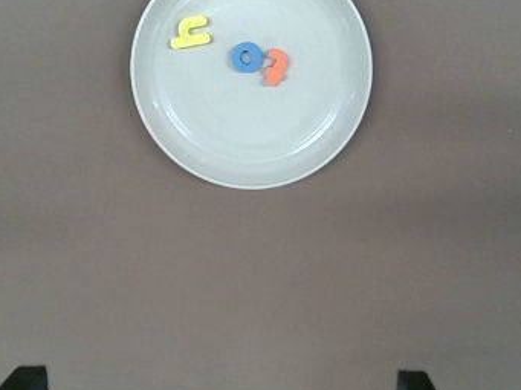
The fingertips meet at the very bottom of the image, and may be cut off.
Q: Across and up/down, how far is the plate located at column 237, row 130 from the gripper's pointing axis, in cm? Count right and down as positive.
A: [-1.1, -5.0]
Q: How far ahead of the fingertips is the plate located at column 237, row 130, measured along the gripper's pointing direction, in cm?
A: 36.3
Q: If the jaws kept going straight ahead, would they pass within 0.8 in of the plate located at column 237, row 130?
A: no
